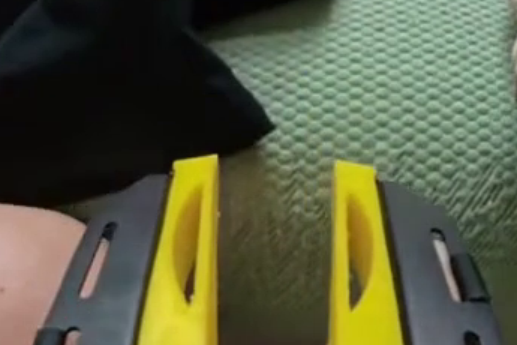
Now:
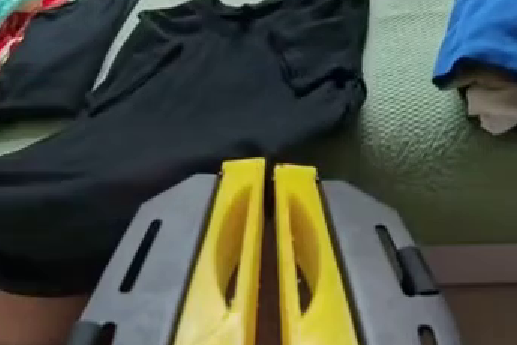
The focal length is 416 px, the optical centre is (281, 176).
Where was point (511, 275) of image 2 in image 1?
hidden
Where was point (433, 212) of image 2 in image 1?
hidden
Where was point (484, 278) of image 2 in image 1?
hidden
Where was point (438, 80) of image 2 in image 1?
out of view
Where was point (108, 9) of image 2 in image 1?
out of view
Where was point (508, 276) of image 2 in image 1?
hidden
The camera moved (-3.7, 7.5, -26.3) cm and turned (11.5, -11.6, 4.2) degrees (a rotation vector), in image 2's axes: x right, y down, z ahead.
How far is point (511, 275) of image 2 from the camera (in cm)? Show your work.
Same point in image 1: hidden, so can't triangulate
Depth ≈ 70.0 cm
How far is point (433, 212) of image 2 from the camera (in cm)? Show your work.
Same point in image 1: hidden, so can't triangulate
Depth ≈ 42.8 cm
